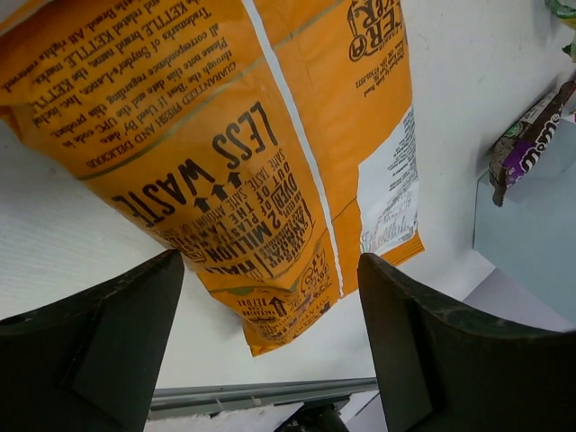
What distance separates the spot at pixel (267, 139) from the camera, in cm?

12.3

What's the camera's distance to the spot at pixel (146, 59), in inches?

3.6

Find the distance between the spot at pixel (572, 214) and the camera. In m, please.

0.338

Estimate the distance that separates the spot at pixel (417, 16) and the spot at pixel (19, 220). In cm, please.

22.0

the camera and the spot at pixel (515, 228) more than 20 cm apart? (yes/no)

yes

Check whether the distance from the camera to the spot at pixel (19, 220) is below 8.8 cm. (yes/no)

no

